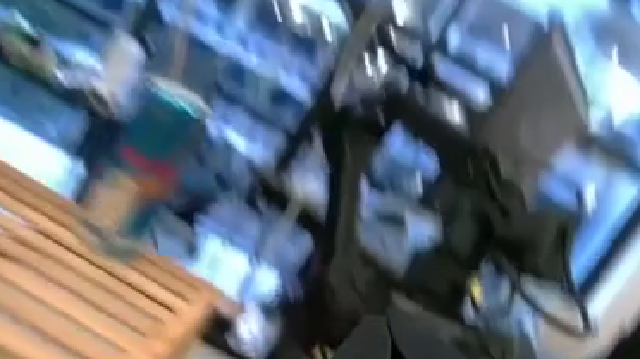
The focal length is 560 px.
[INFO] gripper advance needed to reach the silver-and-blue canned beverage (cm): 30
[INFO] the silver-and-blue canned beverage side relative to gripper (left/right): left
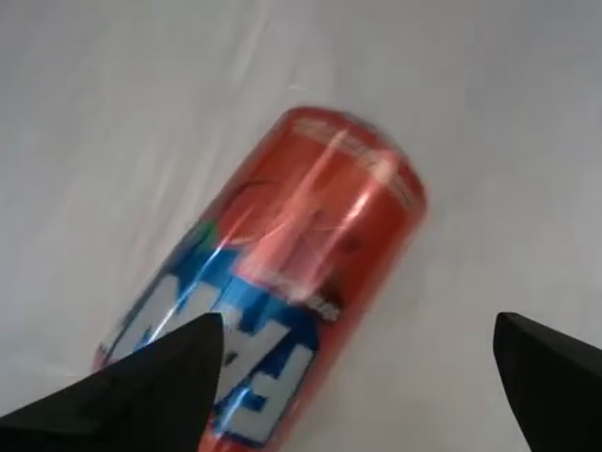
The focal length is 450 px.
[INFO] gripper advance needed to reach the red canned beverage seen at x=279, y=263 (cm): 3
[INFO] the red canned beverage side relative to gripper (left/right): left
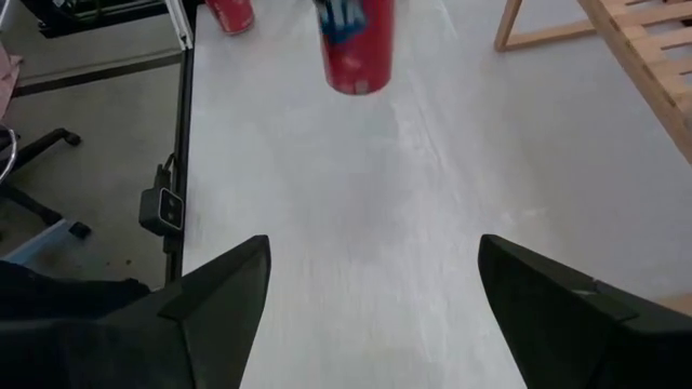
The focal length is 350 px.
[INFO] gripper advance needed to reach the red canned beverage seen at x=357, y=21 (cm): 20
